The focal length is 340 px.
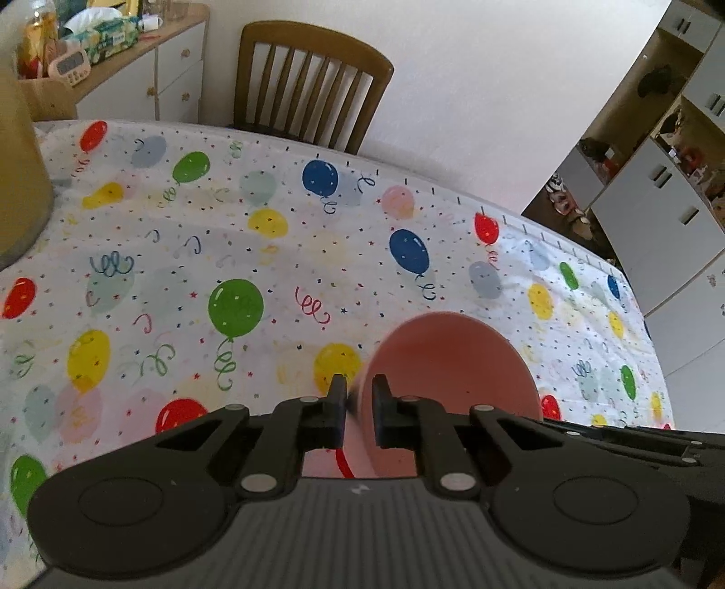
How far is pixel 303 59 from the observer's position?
782mm

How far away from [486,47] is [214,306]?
1016 mm

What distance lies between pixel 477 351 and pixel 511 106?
1063 mm

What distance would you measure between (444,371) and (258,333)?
0.460 ft

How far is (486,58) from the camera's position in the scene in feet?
2.50

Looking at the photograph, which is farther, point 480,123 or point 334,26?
point 480,123

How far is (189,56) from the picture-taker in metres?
0.65

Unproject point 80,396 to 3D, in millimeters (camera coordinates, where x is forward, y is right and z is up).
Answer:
(174, -198, -67)

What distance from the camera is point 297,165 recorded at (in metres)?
0.35

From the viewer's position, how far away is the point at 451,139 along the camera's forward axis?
102.7cm

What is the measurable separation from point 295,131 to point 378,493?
1075mm

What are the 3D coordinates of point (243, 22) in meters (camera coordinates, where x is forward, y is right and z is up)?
(0.673, -0.327, 0.793)

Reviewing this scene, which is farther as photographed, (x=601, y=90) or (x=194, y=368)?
(x=601, y=90)

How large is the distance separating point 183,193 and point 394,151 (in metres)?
0.93

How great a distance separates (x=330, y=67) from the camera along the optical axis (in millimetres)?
789

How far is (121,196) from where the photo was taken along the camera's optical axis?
267 millimetres

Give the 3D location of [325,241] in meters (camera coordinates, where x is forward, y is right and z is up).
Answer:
(0.316, -0.031, 0.058)

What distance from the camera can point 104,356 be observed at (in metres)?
0.20

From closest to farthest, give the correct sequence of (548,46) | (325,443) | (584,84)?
1. (325,443)
2. (548,46)
3. (584,84)

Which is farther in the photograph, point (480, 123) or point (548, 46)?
point (480, 123)

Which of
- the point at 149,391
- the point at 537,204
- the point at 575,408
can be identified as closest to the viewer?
the point at 149,391

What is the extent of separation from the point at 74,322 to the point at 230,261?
14.7 centimetres

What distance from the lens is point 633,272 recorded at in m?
1.72
